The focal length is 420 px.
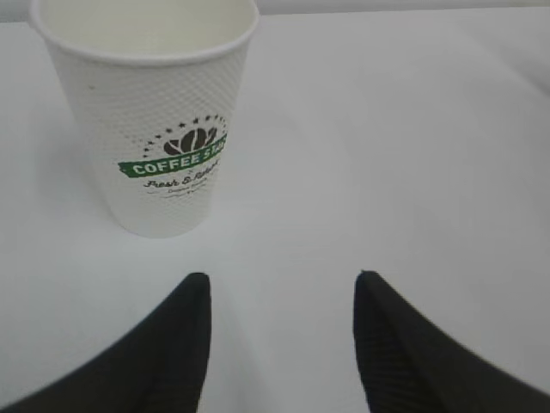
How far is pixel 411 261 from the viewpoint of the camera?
25.0cm

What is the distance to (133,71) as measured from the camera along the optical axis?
5.64 inches

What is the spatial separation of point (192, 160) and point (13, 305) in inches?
4.16

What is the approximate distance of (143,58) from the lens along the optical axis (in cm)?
14.0

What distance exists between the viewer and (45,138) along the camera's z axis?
27.4 cm

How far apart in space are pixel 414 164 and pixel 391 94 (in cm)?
9.4

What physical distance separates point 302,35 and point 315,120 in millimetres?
142

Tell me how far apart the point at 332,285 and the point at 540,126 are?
0.277m

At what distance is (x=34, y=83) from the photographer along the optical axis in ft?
1.015

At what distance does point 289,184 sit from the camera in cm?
28.0

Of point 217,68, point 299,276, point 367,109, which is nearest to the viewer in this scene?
point 217,68

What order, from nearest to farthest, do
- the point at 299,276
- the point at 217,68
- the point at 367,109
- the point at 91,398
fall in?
the point at 91,398 < the point at 217,68 < the point at 299,276 < the point at 367,109

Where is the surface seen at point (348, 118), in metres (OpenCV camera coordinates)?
(0.060, -0.060, 0.344)

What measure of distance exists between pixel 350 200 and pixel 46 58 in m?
0.259

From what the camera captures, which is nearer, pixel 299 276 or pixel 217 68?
pixel 217 68

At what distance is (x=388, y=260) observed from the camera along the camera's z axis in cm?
24.8

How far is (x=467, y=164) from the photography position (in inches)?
12.81

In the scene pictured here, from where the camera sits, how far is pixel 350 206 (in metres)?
0.274

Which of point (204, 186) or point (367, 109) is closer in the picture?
point (204, 186)

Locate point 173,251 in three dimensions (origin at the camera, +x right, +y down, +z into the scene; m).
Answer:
(-0.055, 0.032, 0.230)

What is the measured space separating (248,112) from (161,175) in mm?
150

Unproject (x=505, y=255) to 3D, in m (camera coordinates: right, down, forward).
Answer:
(0.144, 0.039, 0.266)

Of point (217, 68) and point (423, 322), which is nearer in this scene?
point (423, 322)
